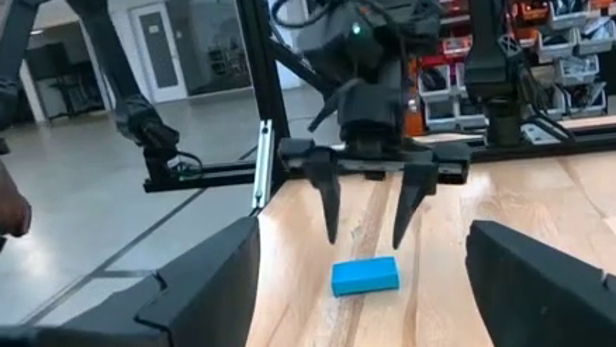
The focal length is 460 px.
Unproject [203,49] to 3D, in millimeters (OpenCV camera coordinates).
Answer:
(-1175, -1391, 5069)

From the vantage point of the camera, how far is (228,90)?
518.0cm

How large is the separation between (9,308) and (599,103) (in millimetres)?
2946

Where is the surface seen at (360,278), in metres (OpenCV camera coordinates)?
(0.049, 0.096, 0.420)

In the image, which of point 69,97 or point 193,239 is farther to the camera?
point 69,97

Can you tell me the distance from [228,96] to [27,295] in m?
3.290

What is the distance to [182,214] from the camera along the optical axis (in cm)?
311.8

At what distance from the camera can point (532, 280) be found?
0.077m

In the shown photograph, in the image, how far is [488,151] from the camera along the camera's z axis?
67.4cm

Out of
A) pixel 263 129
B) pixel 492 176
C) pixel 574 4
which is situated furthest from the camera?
pixel 574 4

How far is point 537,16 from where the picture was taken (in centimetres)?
195.8

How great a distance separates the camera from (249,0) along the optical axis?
67.4cm

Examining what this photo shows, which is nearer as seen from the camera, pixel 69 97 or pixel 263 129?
pixel 263 129

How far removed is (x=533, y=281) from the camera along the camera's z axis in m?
0.077

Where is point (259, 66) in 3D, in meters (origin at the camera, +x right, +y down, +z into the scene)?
(-0.075, -0.167, 0.705)

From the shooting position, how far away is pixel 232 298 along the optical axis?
8.3cm

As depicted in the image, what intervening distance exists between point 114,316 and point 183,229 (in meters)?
2.898

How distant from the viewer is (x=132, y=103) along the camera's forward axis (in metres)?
0.767

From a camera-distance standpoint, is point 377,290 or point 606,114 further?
point 606,114

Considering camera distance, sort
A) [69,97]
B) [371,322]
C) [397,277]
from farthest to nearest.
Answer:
1. [69,97]
2. [397,277]
3. [371,322]

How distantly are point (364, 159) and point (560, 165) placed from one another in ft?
1.124

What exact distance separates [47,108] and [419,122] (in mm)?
4389

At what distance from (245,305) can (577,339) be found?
58mm
